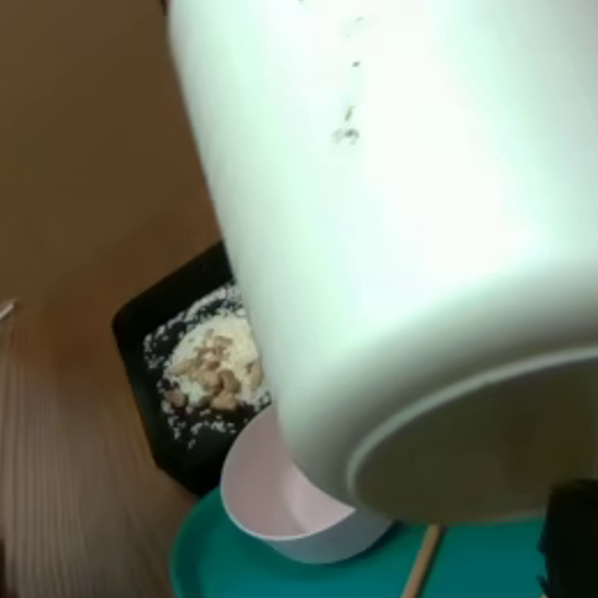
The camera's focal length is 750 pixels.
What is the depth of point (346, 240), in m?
0.089
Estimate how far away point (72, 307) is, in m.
0.928
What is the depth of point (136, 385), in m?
0.671
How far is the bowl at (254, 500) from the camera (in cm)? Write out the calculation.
Physical size ≈ 10.5 cm
Edges: (232, 444), (347, 557)
Apparent size = sqrt((347 - 232)^2 + (557 - 444)^2) = 161 px
Distance from the camera = focal length * physical size / apparent size = 750 * 10.5 / 161 = 48.9 cm
